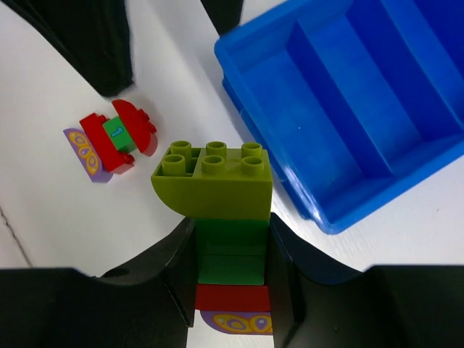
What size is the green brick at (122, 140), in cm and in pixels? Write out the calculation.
True span ~ 3.7 cm
Endpoints: (110, 120), (129, 152)
Span in the image = sqrt((129 - 110)**2 + (152 - 120)**2) = 37 px
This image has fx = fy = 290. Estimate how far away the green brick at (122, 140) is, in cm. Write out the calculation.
Distance from the camera = focal length * true span / span in the image = 290 * 3.7 / 37 = 29.0 cm
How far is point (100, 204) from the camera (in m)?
0.319
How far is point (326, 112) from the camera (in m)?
0.324
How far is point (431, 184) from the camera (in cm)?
32.9
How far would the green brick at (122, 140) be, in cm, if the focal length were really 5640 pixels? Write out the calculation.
Distance from the camera = focal length * true span / span in the image = 5640 * 3.7 / 37 = 564.0 cm
